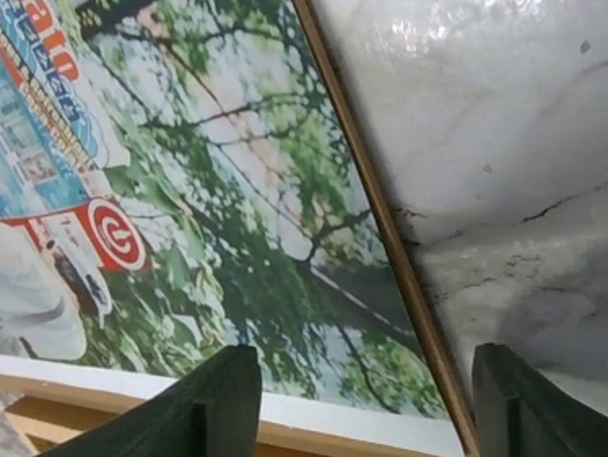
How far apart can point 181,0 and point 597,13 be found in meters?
0.100

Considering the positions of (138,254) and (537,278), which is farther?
(138,254)

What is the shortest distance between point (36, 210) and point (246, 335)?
11.4cm

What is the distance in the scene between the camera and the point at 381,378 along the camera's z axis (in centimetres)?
17.4

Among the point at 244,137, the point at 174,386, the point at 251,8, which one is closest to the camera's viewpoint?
the point at 174,386

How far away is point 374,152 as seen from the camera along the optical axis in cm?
14.5

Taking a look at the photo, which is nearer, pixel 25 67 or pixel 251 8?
pixel 251 8

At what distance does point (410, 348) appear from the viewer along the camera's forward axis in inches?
6.31

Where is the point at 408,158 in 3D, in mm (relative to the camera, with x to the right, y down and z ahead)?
(23, -15, 140)

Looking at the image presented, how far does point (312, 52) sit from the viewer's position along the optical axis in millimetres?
140

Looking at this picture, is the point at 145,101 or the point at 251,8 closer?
the point at 251,8

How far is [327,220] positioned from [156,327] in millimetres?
116

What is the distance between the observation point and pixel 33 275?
1.009ft

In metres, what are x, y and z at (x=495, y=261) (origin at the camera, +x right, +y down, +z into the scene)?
(0.042, 0.007, 0.136)

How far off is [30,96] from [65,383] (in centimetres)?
17.9

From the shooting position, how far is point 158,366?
0.267 m

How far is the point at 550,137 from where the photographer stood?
4.51 inches

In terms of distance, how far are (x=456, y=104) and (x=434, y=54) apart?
0.010m

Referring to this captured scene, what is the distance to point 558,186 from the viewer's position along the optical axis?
118mm

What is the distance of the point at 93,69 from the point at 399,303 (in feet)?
0.375

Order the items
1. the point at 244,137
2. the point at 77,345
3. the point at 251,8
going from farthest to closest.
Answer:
the point at 77,345 → the point at 244,137 → the point at 251,8

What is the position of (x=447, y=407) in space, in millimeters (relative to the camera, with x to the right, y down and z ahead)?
(38, 47, 164)

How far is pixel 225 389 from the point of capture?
118mm
